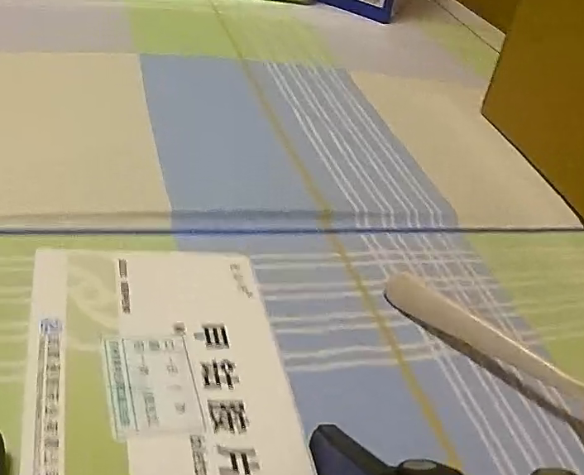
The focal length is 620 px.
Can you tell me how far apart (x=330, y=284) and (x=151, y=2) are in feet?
1.045

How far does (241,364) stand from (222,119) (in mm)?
166

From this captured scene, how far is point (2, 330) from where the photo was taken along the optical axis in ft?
0.594

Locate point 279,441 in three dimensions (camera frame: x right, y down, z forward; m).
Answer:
(-0.003, 0.060, 0.178)

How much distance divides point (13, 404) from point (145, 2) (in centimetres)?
37.6

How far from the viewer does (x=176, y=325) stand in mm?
204

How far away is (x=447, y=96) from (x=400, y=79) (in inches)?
1.44

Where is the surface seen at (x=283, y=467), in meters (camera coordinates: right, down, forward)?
(-0.001, 0.066, 0.171)

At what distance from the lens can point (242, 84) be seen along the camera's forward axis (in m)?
0.367

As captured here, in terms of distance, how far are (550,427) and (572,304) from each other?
0.281ft

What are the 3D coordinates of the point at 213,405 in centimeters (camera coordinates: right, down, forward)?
(-2.3, 5.1, 18.2)

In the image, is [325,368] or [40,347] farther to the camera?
[325,368]

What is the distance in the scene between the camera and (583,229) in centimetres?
34.3

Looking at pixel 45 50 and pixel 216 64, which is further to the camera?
pixel 216 64

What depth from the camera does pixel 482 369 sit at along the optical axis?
22.7 centimetres

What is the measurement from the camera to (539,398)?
0.222 m

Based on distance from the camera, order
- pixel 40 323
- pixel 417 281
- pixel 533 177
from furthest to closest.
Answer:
pixel 533 177, pixel 417 281, pixel 40 323

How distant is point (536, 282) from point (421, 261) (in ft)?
0.213

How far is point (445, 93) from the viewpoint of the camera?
17.54 inches

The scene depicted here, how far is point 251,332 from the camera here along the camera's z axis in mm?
211

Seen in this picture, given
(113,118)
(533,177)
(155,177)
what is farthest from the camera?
(533,177)

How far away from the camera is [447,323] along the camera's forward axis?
0.237 meters
